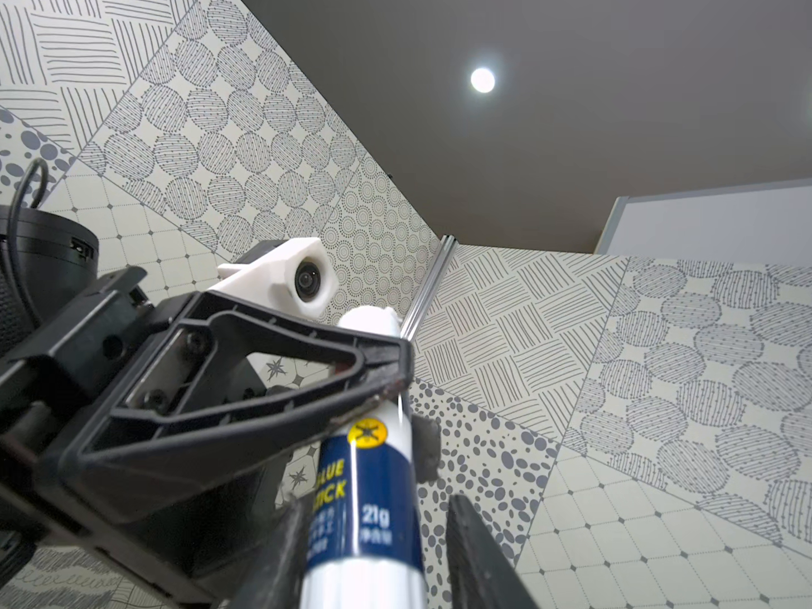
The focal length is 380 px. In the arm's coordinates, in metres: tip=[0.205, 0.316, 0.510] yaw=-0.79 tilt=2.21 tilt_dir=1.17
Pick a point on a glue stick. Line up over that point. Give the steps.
Glue stick: pixel (368, 497)
Where the gripper would land: (376, 517)
Offset right in the picture ≈ -0.006 m
Offset up in the picture ≈ -0.021 m, ignoring height (the point only appears above the landing spot because of the viewpoint)
Picture right, in the arm's axes = (cos(yaw), sin(yaw)) = (cos(-0.79), sin(-0.79)) = (0.704, -0.710)
Picture up, in the arm's axes = (-sin(yaw), cos(yaw)) = (0.710, 0.704)
Move = offset right × picture right + offset up × picture up = -0.006 × (0.704, -0.710) + (-0.021) × (0.710, 0.704) = (-0.019, -0.011) m
Goal = tip + move = (0.205, 0.316) + (-0.019, -0.011) = (0.186, 0.305) m
Distance to move = √((-0.019)² + (-0.011)²) = 0.022 m
Lined up before moving (within 0.02 m)? 0.022 ≥ 0.02, so no
